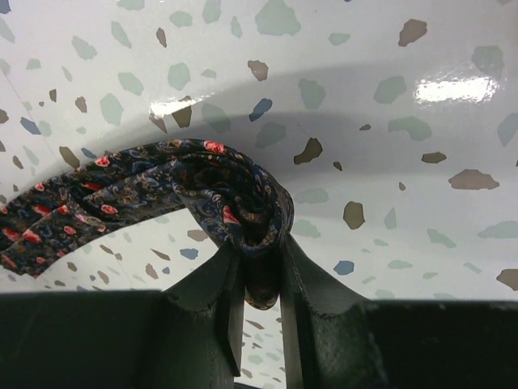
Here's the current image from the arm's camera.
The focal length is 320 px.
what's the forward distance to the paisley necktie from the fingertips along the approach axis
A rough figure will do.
1 cm
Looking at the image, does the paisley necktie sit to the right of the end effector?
no
